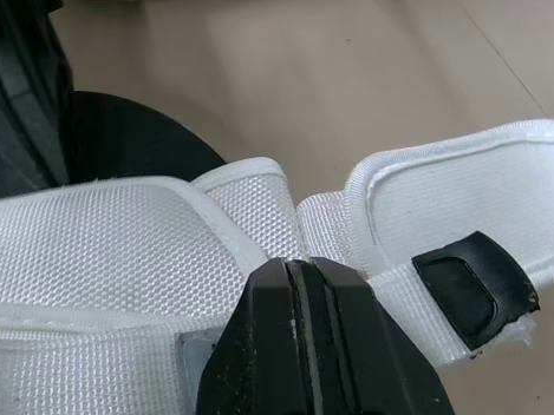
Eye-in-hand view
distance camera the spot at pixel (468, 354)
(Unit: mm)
94 millimeters
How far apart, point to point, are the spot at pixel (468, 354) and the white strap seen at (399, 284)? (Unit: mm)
19 millimeters
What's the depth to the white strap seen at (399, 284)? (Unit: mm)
101 millimeters
